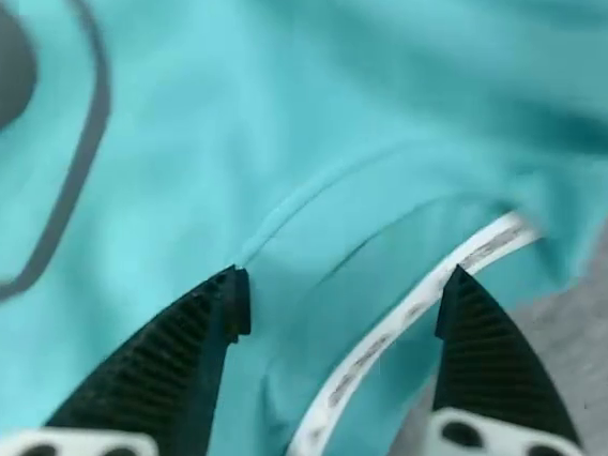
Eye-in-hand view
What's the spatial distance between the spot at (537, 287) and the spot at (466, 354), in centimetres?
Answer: Just about 6 centimetres.
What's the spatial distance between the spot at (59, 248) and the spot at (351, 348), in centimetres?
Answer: Just about 8 centimetres.
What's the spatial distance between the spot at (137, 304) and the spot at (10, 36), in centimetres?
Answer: Just about 7 centimetres.
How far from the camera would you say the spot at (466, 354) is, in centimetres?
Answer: Roughly 10 centimetres from the viewpoint.
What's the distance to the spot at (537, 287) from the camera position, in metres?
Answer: I'd say 0.14 metres.
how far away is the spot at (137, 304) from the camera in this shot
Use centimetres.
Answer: It's about 13 centimetres away.
